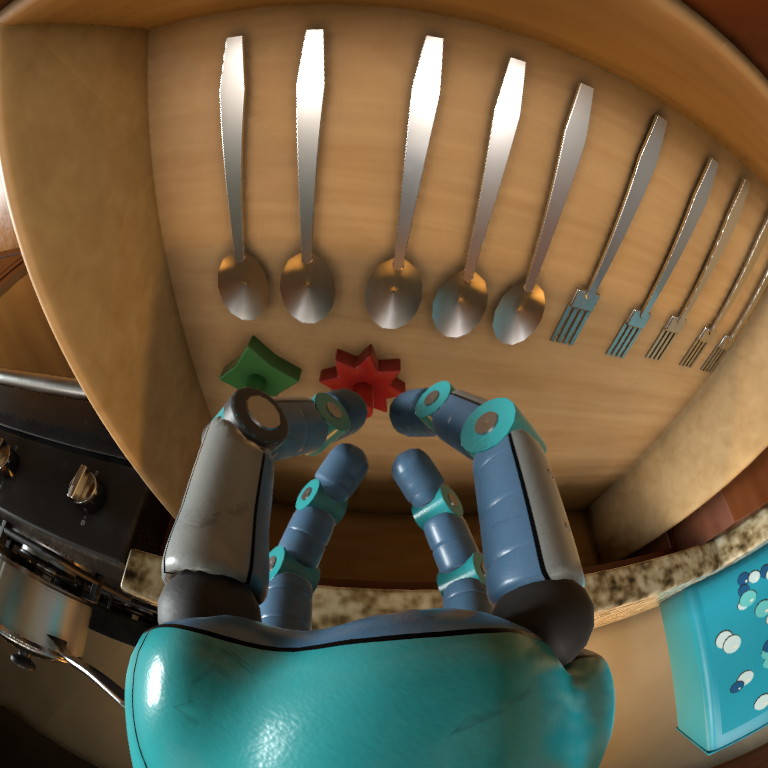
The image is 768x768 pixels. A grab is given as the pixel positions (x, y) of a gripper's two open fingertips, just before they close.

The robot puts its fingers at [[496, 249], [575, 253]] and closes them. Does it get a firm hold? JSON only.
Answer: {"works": true}

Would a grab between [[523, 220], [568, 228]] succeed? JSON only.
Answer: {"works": true}

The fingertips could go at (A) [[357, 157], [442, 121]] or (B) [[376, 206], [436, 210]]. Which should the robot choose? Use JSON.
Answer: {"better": "B", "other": "off_balance"}

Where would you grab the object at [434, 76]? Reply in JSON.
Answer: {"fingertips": [[371, 214], [440, 217]]}

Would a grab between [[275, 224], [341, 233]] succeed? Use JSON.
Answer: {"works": true}

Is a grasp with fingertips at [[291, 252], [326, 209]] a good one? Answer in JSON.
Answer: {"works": false, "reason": "slips"}

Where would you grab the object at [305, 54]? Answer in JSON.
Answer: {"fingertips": [[282, 188], [336, 185]]}

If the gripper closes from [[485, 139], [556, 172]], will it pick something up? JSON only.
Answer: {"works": false, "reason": "off_balance"}

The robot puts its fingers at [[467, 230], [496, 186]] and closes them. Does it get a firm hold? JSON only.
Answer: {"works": false, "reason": "too_narrow"}

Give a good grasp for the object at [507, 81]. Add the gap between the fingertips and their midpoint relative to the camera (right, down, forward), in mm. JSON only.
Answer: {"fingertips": [[455, 201], [506, 216]], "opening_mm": 34, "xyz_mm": [59, -105, 189]}

